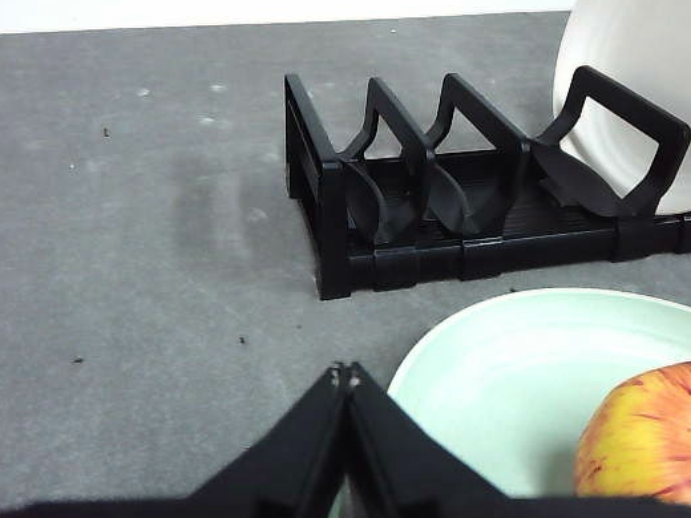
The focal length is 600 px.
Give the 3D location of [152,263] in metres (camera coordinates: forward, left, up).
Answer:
(0.330, 0.106, -0.003)

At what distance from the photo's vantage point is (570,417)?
25.1 cm

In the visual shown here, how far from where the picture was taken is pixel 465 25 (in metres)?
0.73

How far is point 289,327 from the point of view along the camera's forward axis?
0.966ft

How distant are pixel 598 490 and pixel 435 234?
7.41 inches

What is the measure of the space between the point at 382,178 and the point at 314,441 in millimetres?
300

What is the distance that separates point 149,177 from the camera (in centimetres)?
40.7

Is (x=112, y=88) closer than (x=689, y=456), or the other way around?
(x=689, y=456)

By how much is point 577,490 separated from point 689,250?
0.23 m

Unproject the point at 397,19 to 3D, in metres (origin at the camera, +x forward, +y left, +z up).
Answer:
(0.745, -0.064, 0.295)

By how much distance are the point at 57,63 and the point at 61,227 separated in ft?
0.98

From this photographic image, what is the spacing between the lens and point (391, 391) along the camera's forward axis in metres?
0.22

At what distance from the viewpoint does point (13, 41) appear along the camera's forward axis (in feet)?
2.05

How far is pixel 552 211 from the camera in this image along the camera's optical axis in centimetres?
37.8

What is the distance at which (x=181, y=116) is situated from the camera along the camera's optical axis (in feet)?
1.60

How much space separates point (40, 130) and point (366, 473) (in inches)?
17.78

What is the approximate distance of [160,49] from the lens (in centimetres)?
62.1

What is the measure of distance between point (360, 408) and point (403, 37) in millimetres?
644

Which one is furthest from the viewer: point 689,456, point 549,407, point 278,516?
point 549,407

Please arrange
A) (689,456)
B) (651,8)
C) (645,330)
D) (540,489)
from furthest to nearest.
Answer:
(651,8) > (645,330) > (540,489) > (689,456)

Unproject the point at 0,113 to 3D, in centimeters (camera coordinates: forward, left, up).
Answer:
(48.1, 27.3, 11.5)

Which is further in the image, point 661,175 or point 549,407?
point 661,175

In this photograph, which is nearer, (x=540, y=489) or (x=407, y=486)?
(x=407, y=486)
